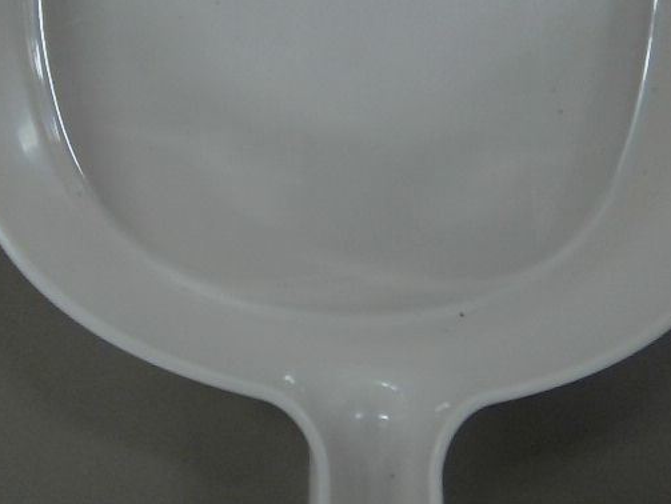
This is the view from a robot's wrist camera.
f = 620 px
| the spot at pixel (212, 239) z distance from camera | 200 millimetres. |
| distance from camera to the spot at pixel (172, 15) | 197 millimetres. |
| depth of the spot at pixel (152, 104) | 197 millimetres. |
| depth at the spot at pixel (46, 95) | 195 millimetres. |
